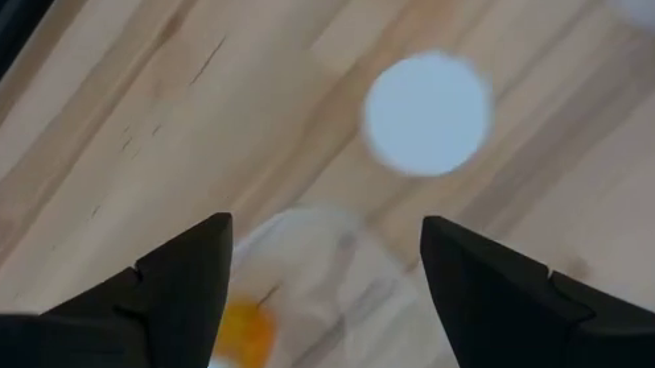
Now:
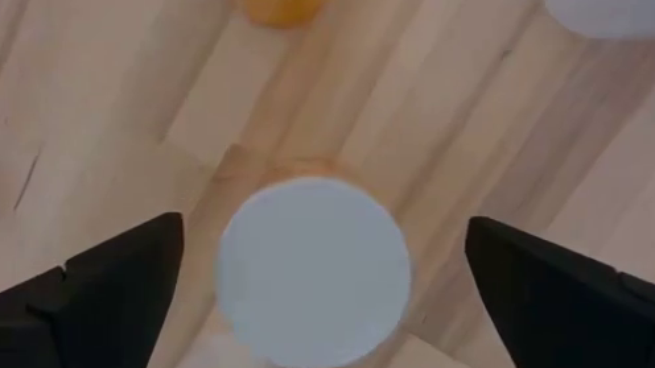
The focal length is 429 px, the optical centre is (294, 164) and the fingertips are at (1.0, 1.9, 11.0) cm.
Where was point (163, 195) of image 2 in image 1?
[297, 92]
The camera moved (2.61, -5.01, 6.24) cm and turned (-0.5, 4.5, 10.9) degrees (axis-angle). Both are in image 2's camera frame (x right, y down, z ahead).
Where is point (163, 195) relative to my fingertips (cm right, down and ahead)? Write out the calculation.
Same point in image 1: (297, 92)
Lens distortion: small
With the camera's turn undone = (297, 92) rotated by (0.5, -4.5, -10.9) degrees = (249, 92)
Shift in y = 92 − 195 = -103 px
Pixels from centre = 92 − 164 = -72 px
Depth = (focal length × move down − pixels from centre × move ahead) / shift = (429 × (-5.01) − (-72) × 6.24) / (-103) = (-2149.29 − (-449.28)) / (-103) = -1700.01 / (-103) = 16.5 cm
Right of the camera = (x − centre x) × depth / focal length = (163 − 294) × 16.5 / 429 = -5.0 cm
Down from the camera = (y − centre y) × depth / focal length = (195 − 164) × 16.5 / 429 = 1.2 cm
From the fingertips = (right, down, depth) − fingertips = (-5.0, 1.2, 16.5) − (1.0, 1.9, 11.0) = (-6.0, -0.7, 5.5) cm
Would the fingertips close on that exact spot? no
